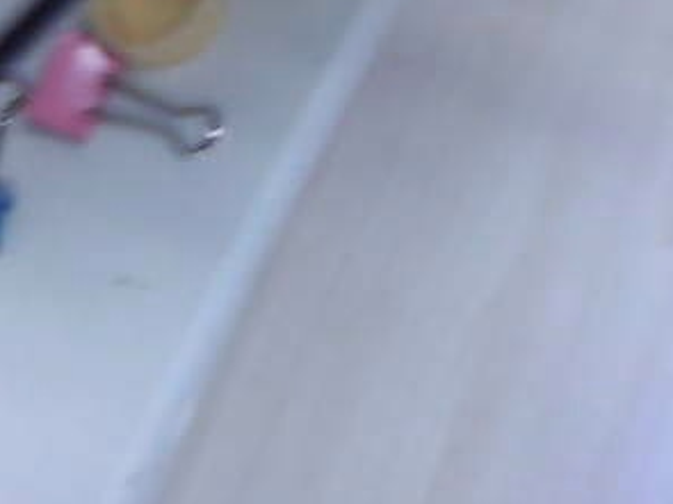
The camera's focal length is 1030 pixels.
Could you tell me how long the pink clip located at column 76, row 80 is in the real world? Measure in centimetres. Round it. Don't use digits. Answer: three centimetres
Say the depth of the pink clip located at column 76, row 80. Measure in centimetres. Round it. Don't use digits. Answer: twenty-seven centimetres
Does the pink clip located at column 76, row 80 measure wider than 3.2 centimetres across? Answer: no
